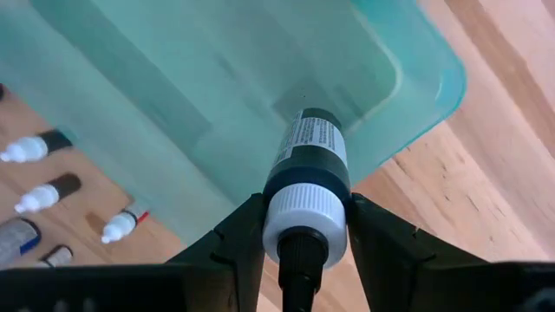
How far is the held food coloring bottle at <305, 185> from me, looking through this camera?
10.0 centimetres
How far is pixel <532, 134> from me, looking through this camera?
21.3 centimetres
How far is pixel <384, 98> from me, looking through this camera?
21.3 centimetres
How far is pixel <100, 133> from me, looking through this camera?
23.4 centimetres
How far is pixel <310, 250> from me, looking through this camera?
8.4 centimetres
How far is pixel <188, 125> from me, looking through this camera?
22.6 centimetres
